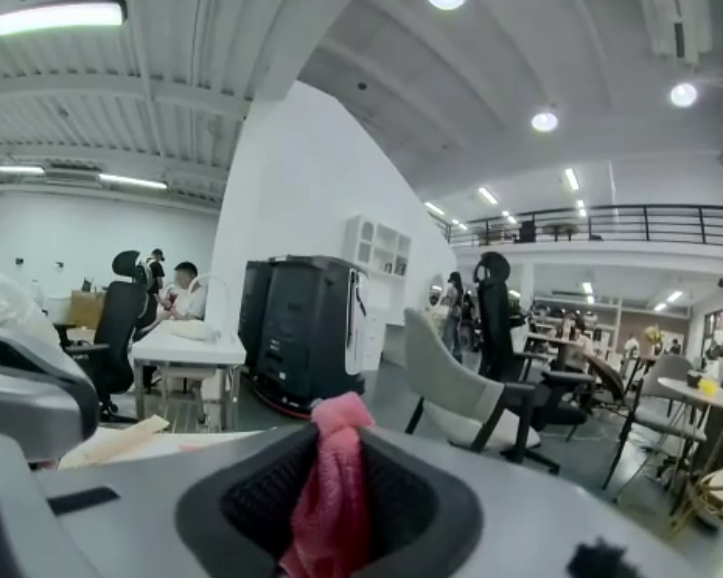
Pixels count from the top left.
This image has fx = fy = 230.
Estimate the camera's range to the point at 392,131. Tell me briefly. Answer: Estimated at 20.1 feet.
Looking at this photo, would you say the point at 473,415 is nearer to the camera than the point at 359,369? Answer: yes
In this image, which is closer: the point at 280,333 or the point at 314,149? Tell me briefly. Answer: The nearer one is the point at 280,333.
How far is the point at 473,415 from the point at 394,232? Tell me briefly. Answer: It comes to 9.5 feet.
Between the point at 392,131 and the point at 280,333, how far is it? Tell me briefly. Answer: About 22.6 feet, straight-line.
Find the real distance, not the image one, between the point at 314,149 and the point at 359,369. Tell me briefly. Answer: I get 8.3 feet.
